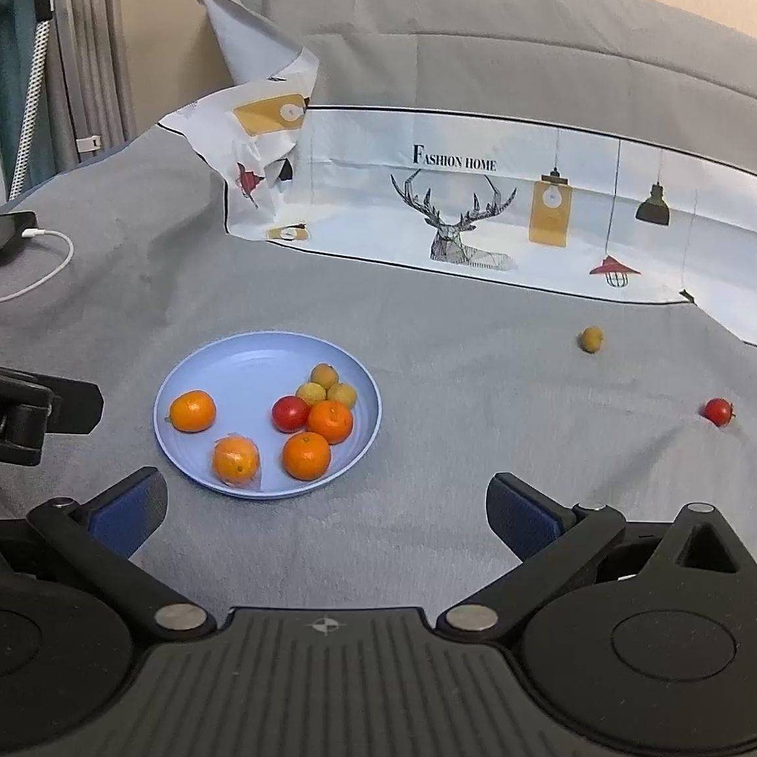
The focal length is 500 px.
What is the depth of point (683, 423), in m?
0.408
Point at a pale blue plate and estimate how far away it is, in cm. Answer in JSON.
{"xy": [252, 369], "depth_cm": 47.1}
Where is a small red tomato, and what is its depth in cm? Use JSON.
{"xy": [289, 410], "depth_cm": 40.8}
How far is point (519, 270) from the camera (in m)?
0.631
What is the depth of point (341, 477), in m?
0.385
